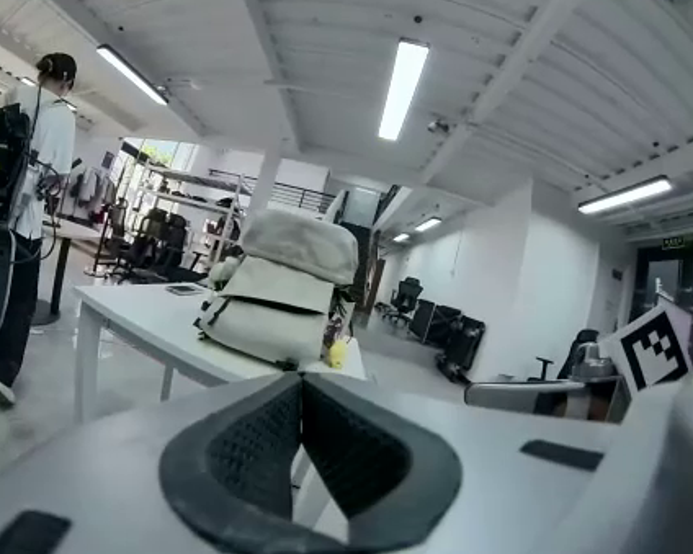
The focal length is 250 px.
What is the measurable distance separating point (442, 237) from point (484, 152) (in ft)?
8.412

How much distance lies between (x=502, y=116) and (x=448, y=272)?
3.094 m

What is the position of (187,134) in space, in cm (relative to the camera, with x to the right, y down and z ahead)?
(-270.7, -250.4, 332.0)

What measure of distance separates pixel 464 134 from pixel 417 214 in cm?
248.0

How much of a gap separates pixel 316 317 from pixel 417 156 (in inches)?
139.40

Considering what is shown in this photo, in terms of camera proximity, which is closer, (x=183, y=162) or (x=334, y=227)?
(x=334, y=227)

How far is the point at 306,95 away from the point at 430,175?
82.08 inches

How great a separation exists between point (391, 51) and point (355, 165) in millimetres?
2114

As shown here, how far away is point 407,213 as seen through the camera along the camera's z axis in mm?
4827

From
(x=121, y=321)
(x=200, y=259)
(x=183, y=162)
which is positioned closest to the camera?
(x=121, y=321)

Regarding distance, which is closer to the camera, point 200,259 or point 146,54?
point 146,54

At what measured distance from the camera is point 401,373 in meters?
3.141

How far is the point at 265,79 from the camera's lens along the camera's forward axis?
6.597 ft

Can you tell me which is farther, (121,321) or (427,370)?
(427,370)

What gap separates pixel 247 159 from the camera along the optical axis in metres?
3.829

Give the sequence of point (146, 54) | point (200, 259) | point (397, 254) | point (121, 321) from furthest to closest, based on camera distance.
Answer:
1. point (397, 254)
2. point (200, 259)
3. point (146, 54)
4. point (121, 321)

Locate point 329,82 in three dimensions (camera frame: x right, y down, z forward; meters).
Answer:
(-0.104, -2.050, 2.175)

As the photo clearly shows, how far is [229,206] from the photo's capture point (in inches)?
128.69

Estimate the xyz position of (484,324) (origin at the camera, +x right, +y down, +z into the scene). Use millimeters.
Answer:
(2006, 693, 3465)

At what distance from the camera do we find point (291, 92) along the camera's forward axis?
2.418 metres

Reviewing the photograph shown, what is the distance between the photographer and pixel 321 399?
3.67 inches

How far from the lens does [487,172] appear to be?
10.599 ft

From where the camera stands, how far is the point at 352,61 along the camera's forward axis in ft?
5.972
